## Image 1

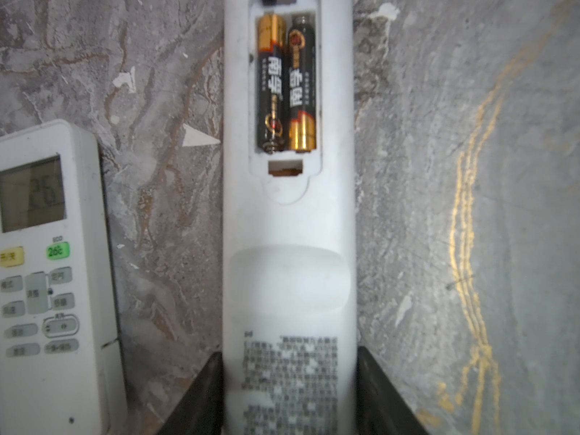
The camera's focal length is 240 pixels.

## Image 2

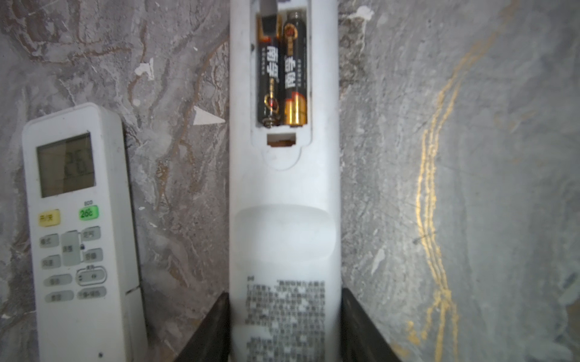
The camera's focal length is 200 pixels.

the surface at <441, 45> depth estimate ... 9 centimeters
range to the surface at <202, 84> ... 11 centimeters
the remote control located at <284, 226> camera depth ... 8 centimeters
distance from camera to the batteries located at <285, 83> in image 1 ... 9 centimeters
